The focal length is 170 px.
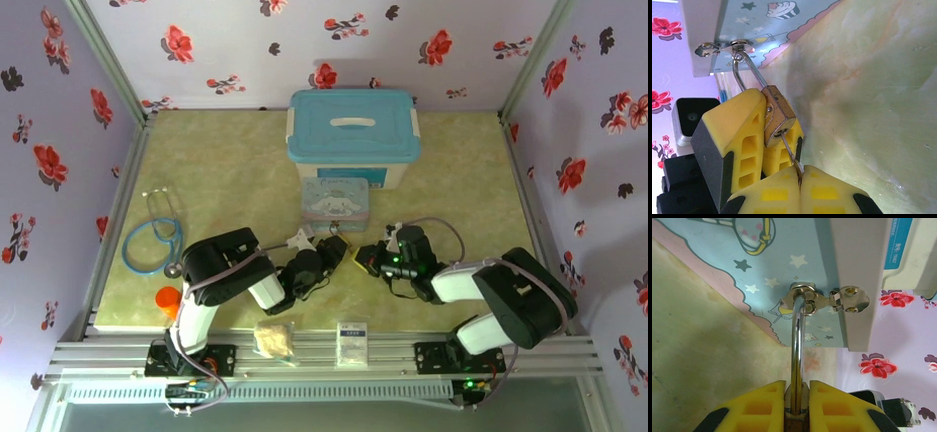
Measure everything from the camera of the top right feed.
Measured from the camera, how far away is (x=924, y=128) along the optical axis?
67 millimetres

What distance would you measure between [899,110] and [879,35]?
35mm

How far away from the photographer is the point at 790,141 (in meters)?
0.122

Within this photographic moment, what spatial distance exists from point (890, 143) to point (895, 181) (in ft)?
0.062

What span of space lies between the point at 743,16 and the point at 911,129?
0.095 meters

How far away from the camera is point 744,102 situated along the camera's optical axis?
0.100 metres

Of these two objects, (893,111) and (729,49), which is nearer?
(893,111)

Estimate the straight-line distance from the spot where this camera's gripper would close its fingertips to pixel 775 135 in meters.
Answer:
0.026

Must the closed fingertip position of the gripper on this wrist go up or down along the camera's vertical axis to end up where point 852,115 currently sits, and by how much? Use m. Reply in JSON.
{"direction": "up", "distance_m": 0.032}

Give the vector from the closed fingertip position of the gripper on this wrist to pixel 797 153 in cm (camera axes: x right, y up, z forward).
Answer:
(0.0, 0.2, 3.6)

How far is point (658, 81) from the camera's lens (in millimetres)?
628

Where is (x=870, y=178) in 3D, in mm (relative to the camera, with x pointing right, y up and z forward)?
(41, -39, 95)

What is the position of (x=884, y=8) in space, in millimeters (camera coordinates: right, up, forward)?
(37, 42, 72)

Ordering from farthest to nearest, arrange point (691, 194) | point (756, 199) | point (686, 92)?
point (686, 92) > point (691, 194) > point (756, 199)

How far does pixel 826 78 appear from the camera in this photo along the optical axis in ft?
0.370

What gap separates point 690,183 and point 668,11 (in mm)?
794

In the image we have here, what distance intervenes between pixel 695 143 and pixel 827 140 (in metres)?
0.091

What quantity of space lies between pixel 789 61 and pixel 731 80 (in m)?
0.289

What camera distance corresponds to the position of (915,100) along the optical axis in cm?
6.8

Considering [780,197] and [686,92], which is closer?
[780,197]

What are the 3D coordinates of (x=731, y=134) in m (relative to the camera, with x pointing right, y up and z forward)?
(-0.034, -0.014, 0.091)

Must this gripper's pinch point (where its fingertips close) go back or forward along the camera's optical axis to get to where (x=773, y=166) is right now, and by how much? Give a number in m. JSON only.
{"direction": "forward", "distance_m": 0.024}

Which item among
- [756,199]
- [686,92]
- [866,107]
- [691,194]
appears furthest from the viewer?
[686,92]

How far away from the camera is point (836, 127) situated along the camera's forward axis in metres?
0.113

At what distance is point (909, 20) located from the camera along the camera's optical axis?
0.213 ft

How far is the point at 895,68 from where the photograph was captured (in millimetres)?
73
